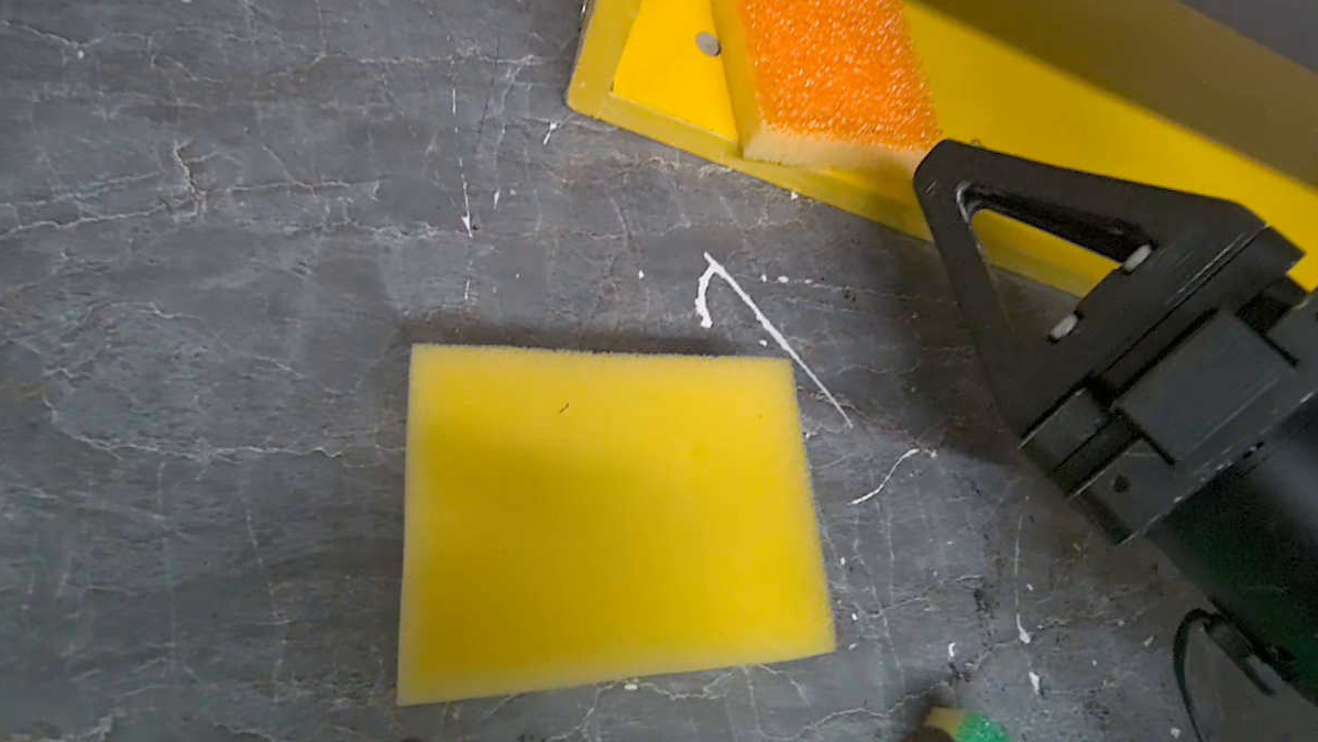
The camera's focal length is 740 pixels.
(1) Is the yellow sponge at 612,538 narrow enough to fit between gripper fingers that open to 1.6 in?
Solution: Nope.
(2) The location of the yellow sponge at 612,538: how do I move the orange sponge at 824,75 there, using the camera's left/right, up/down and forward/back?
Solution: 2.5 in left / 5.0 in down / 3.2 in back.
